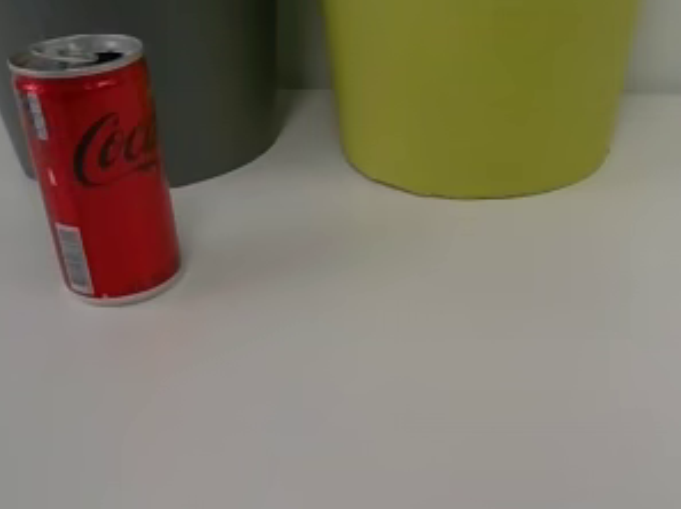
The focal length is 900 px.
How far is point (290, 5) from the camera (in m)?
0.609
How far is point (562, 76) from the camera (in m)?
0.445
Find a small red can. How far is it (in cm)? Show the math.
Location: (90, 122)
Edges: (72, 35), (125, 300)
Apparent span = √((125 - 72)² + (300 - 35)²) = 270 px
Real span ≈ 11.3 cm
Distance from the camera = focal length × real span / apparent span = 900 × 11.3 / 270 = 37.7 cm
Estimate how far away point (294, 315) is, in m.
0.383
